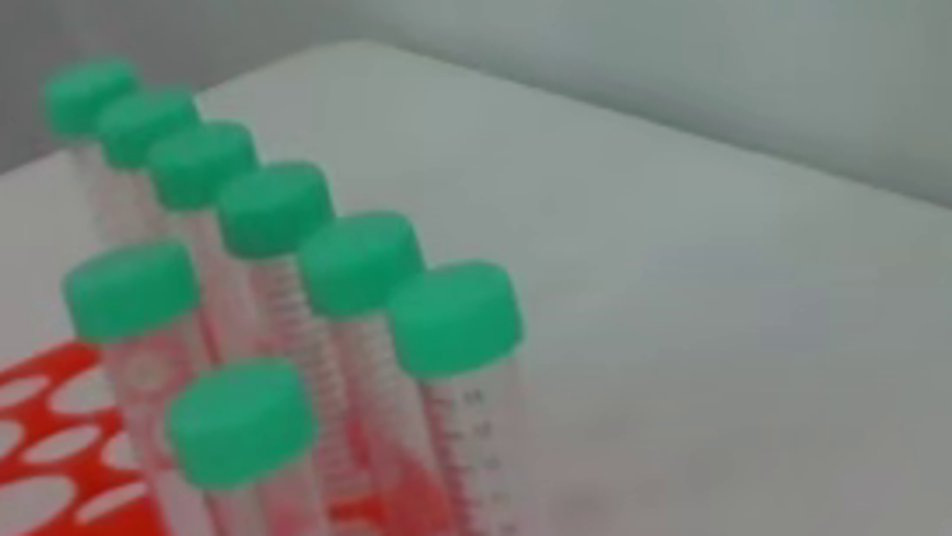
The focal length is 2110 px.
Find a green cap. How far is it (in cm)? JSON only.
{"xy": [243, 422], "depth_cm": 32.3}
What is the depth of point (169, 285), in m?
0.368
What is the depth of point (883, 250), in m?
0.591
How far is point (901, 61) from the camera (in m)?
0.604
